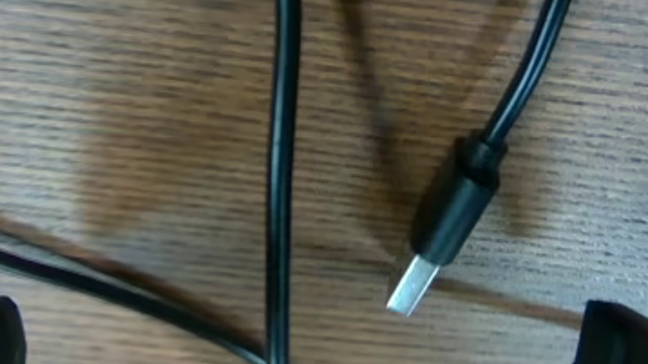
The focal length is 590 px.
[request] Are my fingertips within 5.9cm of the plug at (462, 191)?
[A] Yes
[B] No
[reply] [A] Yes
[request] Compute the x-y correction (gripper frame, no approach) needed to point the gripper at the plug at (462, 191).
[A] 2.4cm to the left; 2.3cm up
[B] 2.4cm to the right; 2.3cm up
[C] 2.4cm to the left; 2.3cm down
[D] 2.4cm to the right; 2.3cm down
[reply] [B] 2.4cm to the right; 2.3cm up
